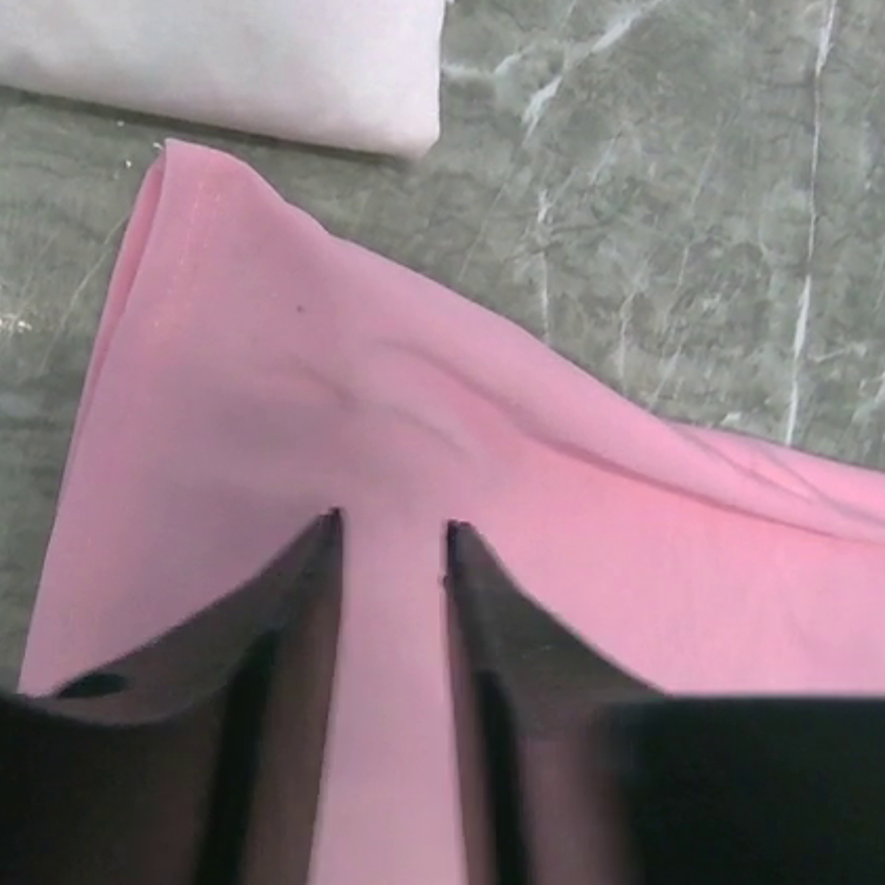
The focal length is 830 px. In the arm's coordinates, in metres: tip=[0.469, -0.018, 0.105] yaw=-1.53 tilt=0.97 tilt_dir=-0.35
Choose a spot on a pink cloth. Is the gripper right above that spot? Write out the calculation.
Pink cloth: pixel (282, 375)
Going straight down, the gripper lands at: (253, 497)
Gap right in the image ≈ 0.006 m
Gap up in the image ≈ 0.034 m
Image right, in the arm's axes = (cos(yaw), sin(yaw)) = (cos(-1.53), sin(-1.53)) = (0.041, -0.999)
Image up, in the arm's axes = (-sin(yaw), cos(yaw)) = (0.999, 0.041)
Move = gap right * image right + gap up * image up = 0.006 * (0.041, -0.999) + 0.034 * (0.999, 0.041) = (0.034, -0.005) m
New position = tip + move = (0.469, -0.018) + (0.034, -0.005) = (0.503, -0.023) m
Distance to move = sqrt(0.034^2 + (-0.005)^2) = 0.034 m
Lined up (within 0.02 m)? 0.034 >= 0.02, so no
